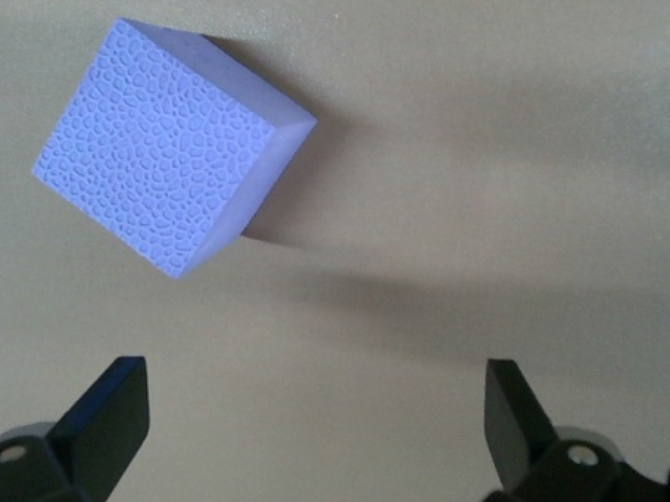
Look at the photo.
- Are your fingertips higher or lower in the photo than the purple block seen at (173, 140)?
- In the photo, the fingertips appear lower than the purple block seen at (173, 140).
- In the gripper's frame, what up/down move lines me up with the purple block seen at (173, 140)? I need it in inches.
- Move the gripper 2.8 inches up.
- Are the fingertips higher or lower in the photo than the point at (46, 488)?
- The fingertips are higher in the photo.
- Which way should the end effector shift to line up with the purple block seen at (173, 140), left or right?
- Left for the purple block seen at (173, 140).
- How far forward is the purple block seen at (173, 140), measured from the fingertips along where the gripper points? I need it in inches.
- 0.5 inches more.
